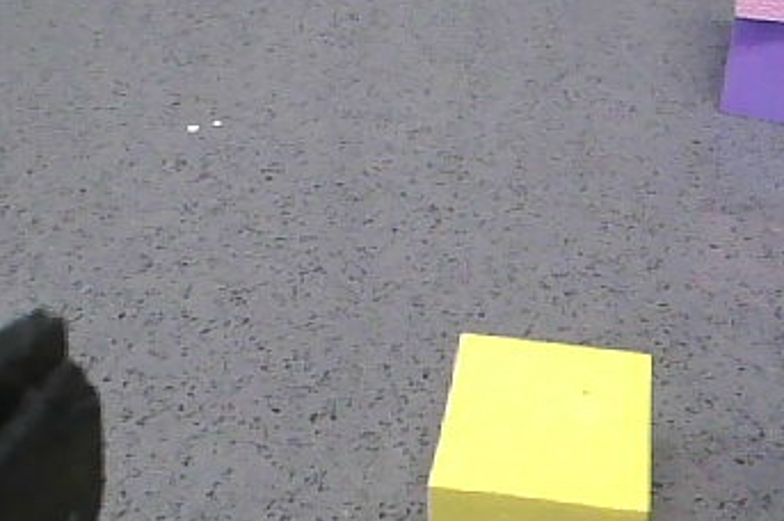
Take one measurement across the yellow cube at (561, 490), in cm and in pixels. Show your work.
Actual size ≈ 5.9 cm
Opposite edges: (430, 474), (650, 501)
Size in pixels = √((650 − 430)² + (501 − 474)²) = 222 px
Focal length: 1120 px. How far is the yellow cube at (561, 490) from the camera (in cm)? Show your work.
Depth = focal length × actual size ÷ size in pixels = 1120 × 5.9 ÷ 222 = 29.8 cm
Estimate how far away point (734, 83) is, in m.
0.57
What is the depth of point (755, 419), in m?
0.41
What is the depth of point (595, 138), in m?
0.56
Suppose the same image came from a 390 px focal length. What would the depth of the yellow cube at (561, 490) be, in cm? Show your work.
Depth = focal length × actual size ÷ size in pixels = 390 × 5.9 ÷ 222 = 10.4 cm
